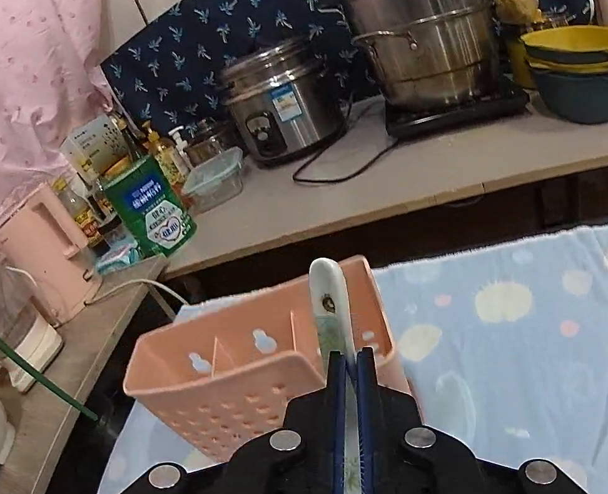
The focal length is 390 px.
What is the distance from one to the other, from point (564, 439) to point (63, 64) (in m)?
1.34

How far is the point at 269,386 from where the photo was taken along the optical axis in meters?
0.23

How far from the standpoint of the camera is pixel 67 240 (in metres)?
0.67

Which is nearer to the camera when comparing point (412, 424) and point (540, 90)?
point (412, 424)

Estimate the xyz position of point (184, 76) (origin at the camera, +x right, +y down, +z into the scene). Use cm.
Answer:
(-38.1, -52.8, 108.9)

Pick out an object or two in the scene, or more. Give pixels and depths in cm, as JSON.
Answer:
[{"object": "grey counter", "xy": [410, 184], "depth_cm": 57.0}, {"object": "green canister", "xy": [154, 212], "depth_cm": 70.8}, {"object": "cloth", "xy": [598, 378], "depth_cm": 23.3}, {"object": "stacked steel steamer pot", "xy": [423, 34], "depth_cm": 57.3}, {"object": "basket", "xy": [236, 397], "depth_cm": 23.0}, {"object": "steel rice cooker", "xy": [279, 104], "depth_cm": 78.8}]

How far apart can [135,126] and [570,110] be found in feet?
4.12

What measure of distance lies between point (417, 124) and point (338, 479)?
0.69 meters

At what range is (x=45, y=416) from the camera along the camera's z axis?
0.44m

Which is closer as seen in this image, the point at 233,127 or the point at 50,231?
the point at 50,231

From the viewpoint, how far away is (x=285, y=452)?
2.83 inches

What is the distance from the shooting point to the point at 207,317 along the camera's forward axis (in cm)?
27.8

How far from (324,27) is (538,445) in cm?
103.3

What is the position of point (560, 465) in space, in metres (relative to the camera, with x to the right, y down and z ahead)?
(0.178, 0.155, 0.197)

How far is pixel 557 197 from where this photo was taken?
60.2 cm

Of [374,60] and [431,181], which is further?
[374,60]

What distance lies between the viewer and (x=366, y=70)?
3.318ft

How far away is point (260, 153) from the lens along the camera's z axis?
0.86 meters
